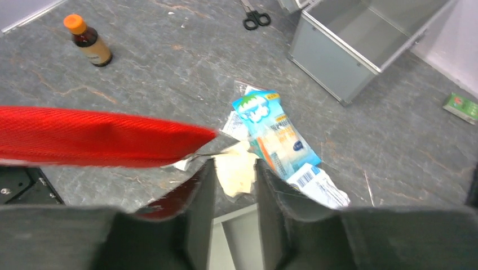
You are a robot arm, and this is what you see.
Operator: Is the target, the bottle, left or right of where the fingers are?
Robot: Left.
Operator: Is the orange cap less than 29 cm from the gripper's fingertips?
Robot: No.
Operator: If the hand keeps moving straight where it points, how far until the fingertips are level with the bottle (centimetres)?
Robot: Approx. 31.8 cm.
